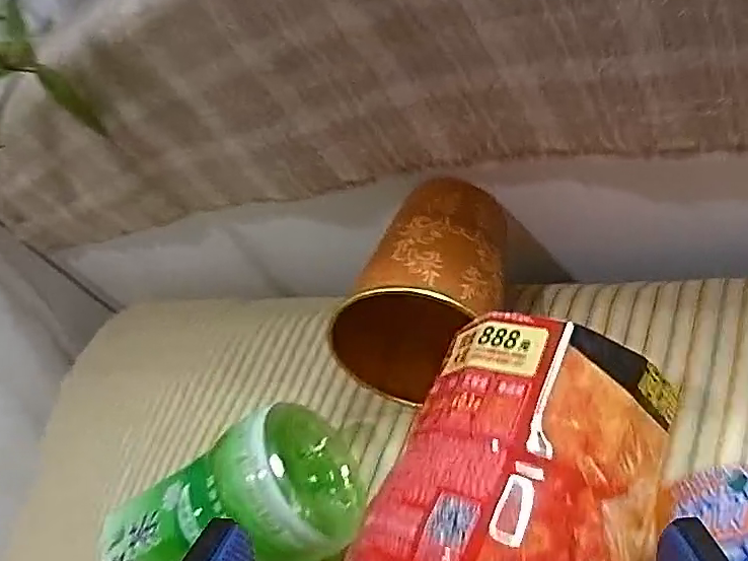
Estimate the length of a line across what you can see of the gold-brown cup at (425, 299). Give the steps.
Real size ~ 9.8 cm
Opposite edges: (372, 389), (489, 194)
Size in the image = sqrt((489 - 372)**2 + (389 - 194)**2) = 227 px
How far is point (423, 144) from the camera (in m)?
0.246
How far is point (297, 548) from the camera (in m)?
0.220
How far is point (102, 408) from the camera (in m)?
0.398
